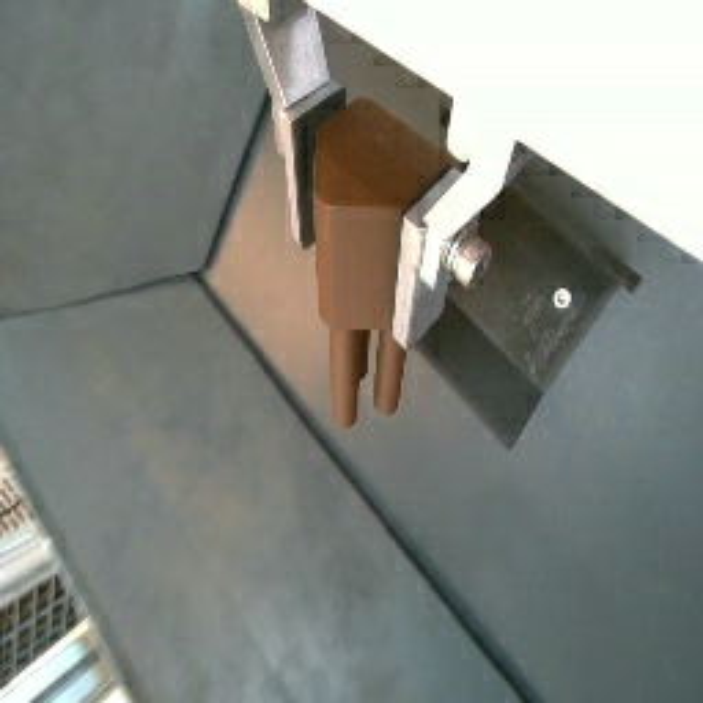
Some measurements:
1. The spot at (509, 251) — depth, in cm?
approx. 29.1 centimeters
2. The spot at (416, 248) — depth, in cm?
approx. 10.8 centimeters
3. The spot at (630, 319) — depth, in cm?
approx. 26.8 centimeters
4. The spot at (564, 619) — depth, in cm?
approx. 30.9 centimeters
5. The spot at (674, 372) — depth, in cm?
approx. 26.1 centimeters
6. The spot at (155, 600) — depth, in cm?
approx. 34.1 centimeters
